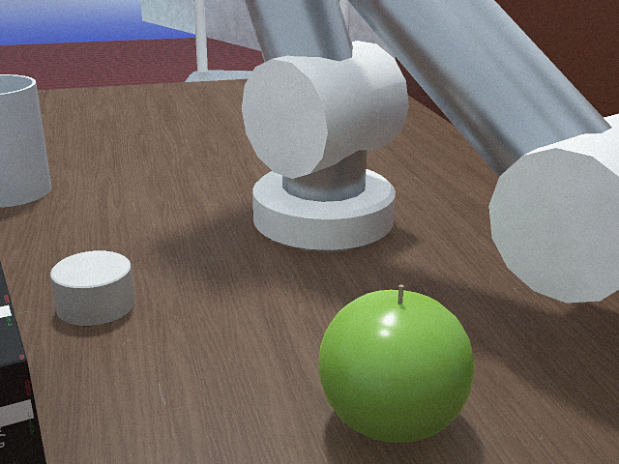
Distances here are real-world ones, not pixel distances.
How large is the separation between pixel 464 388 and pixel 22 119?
468 millimetres

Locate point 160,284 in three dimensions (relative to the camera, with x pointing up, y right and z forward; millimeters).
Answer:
(-39, -110, 540)

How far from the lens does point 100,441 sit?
388 millimetres

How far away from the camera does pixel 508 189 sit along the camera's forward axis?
0.436 metres

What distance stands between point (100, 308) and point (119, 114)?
1.646 ft

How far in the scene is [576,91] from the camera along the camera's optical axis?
0.448 metres

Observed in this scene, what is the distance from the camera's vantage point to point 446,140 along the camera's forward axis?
0.852 meters

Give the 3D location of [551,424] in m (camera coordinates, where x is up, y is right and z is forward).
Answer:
(-0.106, 0.134, 0.406)

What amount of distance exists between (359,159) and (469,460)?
28.1 centimetres

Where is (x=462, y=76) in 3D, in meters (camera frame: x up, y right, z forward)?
(0.096, 0.095, 0.454)

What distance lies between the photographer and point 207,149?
2.673 feet

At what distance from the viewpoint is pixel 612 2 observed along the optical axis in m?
0.662

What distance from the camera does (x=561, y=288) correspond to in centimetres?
43.2

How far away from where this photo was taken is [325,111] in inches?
20.96

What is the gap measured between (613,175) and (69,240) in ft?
1.381

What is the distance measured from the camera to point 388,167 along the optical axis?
2.523 ft

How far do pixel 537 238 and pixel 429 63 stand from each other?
0.426 ft
